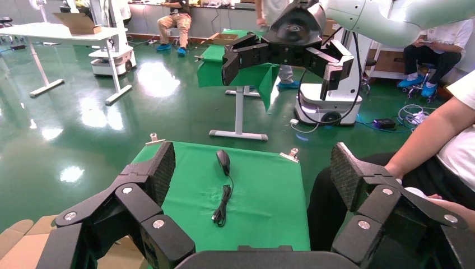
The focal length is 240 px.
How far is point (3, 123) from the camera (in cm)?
227.8
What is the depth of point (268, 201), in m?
0.72
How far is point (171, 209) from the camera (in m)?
0.68
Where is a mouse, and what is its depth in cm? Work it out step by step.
Location: (222, 161)
Edges: (219, 149), (230, 172)
Size in pixels = √((230 - 219)² + (172 - 149)²) = 25 px
True size ≈ 9.1 cm
Distance = focal length · true size / size in pixels = 240 · 9.1 / 25 = 87.4 cm
